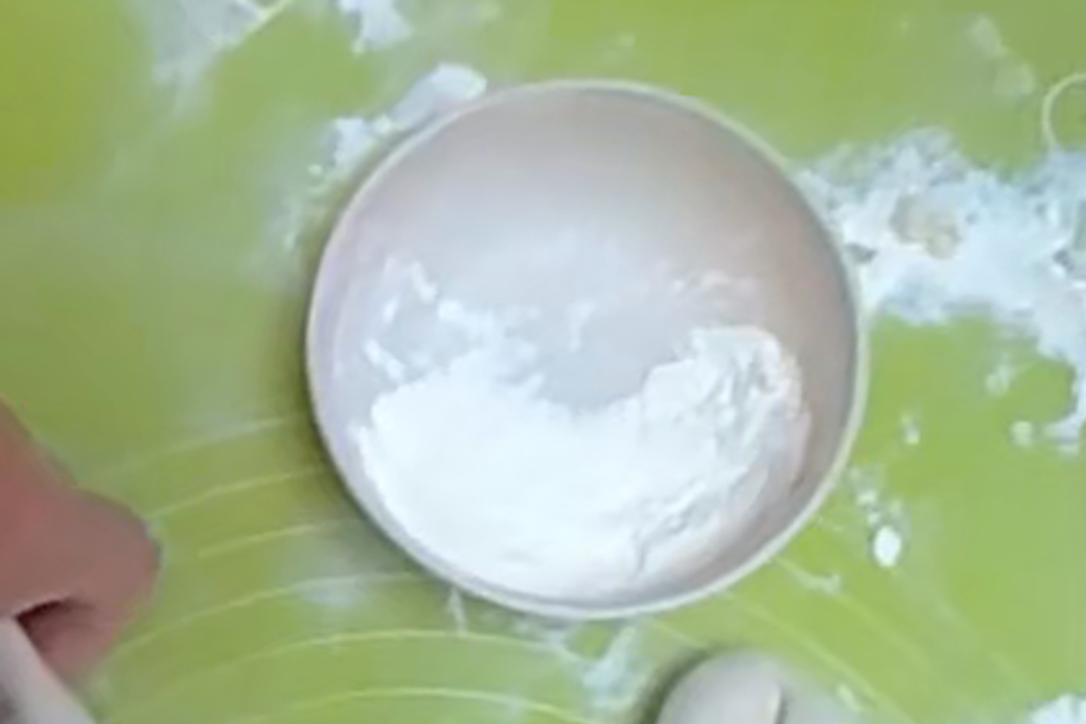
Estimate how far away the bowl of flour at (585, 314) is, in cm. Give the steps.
Opposite edges: (303, 349), (863, 349)
Physical span ≈ 12.0 cm
Span in the image = 863 − 303 = 560 px
Focal length ≈ 1790 px
Distance = focal length × physical span ÷ span in the image = 1790 × 12.0 ÷ 560 = 38.4 cm
